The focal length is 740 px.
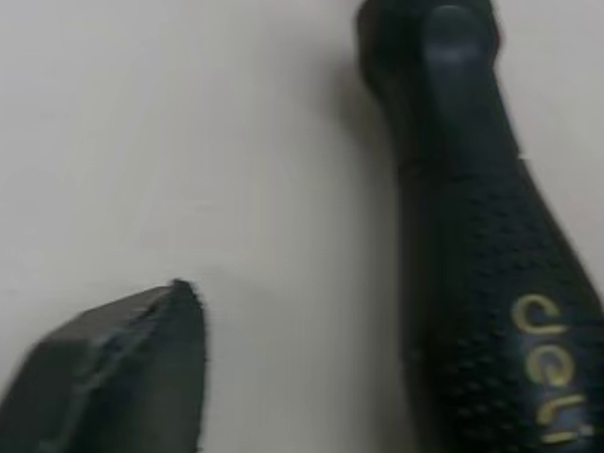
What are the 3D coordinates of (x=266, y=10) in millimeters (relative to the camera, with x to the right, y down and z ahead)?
(-5, -33, 117)

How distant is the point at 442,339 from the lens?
8.3 centimetres

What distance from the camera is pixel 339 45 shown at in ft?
0.373

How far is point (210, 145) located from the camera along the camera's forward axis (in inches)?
4.35

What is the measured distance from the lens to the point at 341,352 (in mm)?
98

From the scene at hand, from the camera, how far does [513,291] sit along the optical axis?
0.271 ft

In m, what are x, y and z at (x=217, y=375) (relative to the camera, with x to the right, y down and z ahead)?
(-0.011, 0.020, 0.098)

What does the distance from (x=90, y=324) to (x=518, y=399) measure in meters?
0.046

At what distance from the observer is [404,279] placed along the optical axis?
0.092 metres

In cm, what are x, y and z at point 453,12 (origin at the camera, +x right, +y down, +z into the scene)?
(2.1, -3.0, 10.2)

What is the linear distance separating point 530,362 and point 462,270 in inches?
0.53

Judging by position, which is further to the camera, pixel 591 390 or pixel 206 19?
pixel 206 19

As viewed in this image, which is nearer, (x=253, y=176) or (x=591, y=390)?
(x=591, y=390)

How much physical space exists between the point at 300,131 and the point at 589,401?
56 mm

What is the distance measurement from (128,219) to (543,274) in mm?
58

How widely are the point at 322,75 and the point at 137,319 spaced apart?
5.0 cm

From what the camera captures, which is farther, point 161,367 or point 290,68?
point 290,68

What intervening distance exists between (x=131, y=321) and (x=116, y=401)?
0.012 metres

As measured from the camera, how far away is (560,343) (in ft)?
0.260

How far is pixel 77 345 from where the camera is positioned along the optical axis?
0.236 ft

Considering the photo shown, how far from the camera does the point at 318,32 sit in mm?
115
